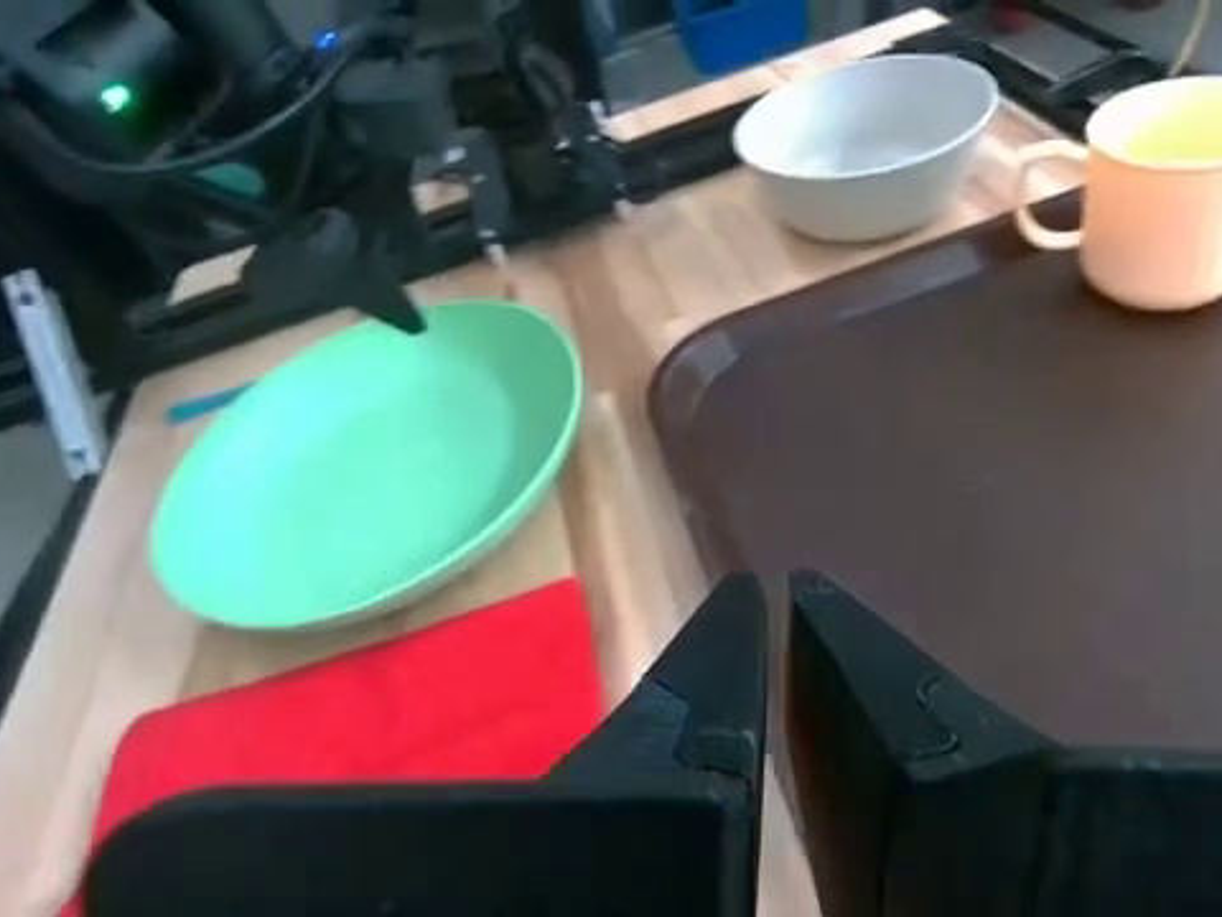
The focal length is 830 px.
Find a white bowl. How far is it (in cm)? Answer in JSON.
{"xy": [856, 141], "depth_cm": 61.6}
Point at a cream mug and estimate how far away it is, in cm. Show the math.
Pixel: (1185, 258)
Edges: (1158, 82), (1158, 309)
Size in pixels = 309 - 82 = 227 px
Physical size ≈ 11.3 cm
Distance from the camera = focal length × physical size / size in pixels = 830 × 11.3 / 227 = 41.3 cm
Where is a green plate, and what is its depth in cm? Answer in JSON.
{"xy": [375, 462], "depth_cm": 50.7}
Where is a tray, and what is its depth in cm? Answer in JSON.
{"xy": [1144, 505], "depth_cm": 35.7}
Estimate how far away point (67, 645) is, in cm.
46.0
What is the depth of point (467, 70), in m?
0.560
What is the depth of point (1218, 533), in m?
0.338
